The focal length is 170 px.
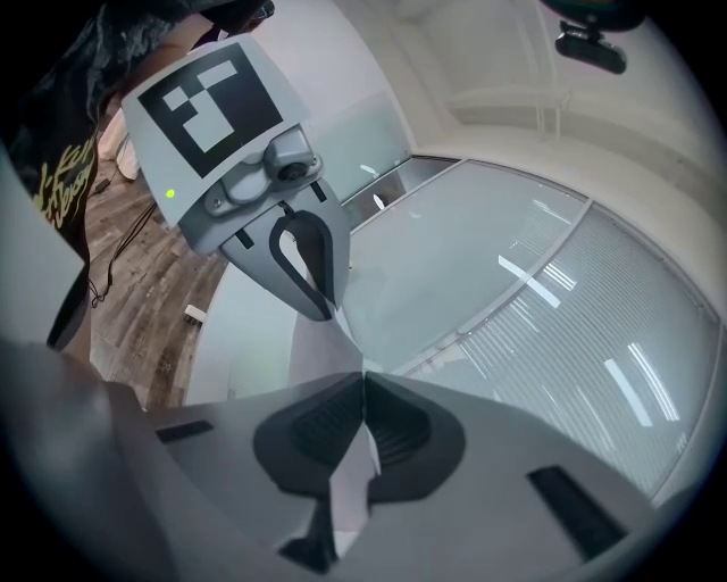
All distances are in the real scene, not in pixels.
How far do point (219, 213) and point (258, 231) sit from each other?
0.080 ft

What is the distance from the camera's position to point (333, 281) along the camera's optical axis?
13.1cm

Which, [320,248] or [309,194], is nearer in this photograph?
[309,194]

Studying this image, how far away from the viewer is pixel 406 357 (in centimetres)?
61.2

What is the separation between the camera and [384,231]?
43.07 inches

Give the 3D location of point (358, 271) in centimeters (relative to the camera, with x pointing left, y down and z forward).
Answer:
(3.4, -10.8, 101.0)

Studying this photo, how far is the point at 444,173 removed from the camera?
3.715ft

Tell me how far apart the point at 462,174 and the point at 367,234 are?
0.851m

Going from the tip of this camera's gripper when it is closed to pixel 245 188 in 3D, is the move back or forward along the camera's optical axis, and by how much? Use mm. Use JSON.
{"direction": "back", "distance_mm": 32}

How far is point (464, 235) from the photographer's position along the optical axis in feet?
2.501

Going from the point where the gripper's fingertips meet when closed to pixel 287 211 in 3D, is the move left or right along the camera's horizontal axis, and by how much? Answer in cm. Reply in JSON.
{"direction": "left", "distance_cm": 4.3}

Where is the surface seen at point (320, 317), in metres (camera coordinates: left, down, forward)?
(0.034, 0.022, 0.131)

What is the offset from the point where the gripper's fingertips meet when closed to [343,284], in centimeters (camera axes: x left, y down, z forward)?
(0.9, -5.7, 3.0)

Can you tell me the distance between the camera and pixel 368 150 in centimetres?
157.0

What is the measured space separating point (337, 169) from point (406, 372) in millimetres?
1938

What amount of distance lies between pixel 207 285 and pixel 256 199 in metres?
1.290

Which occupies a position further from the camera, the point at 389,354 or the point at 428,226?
the point at 428,226

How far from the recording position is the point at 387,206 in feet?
4.066

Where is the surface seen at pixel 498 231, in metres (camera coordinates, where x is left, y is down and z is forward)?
(-0.637, -0.275, 0.673)

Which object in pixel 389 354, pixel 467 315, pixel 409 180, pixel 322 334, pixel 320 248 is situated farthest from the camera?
pixel 409 180

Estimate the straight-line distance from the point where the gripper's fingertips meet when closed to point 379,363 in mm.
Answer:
599

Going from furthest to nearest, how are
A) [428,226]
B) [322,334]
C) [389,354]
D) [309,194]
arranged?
[428,226]
[389,354]
[322,334]
[309,194]

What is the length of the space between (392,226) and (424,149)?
1417mm

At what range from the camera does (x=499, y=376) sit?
40.6 cm

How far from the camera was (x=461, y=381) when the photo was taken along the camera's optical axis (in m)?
0.461

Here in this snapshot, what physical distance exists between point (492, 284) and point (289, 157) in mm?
739

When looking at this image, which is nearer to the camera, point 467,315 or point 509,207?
point 467,315
